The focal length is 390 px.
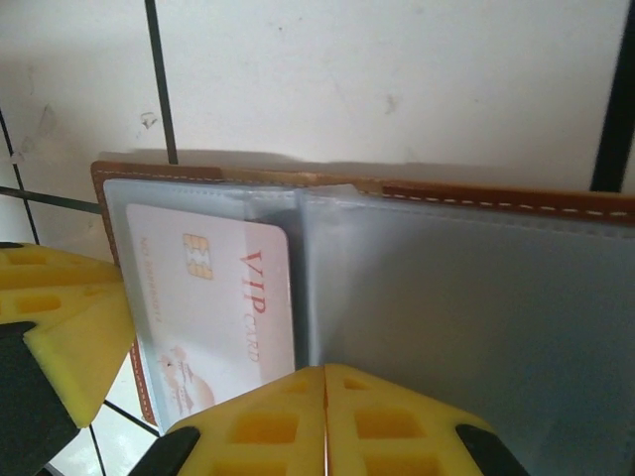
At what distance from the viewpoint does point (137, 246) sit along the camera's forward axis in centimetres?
11.0

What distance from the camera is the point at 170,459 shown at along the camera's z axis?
0.183ft

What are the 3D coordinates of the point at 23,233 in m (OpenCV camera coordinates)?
(-0.135, -0.004, 0.178)

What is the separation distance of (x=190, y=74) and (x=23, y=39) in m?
0.079

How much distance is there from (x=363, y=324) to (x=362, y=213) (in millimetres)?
24

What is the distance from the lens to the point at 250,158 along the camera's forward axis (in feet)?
0.312

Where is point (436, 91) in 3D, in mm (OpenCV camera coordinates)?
(21, -26, 69)

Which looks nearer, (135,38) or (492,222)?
(492,222)

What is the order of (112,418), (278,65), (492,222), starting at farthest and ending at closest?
(112,418)
(278,65)
(492,222)

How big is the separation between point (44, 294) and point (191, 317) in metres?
0.043

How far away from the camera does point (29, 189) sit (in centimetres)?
16.1

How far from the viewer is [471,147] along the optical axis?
68 mm

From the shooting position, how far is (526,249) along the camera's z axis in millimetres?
61

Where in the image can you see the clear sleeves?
(465,327)

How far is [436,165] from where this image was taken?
73mm

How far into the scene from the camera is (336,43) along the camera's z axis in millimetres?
75

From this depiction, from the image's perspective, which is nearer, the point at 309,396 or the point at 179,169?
the point at 309,396
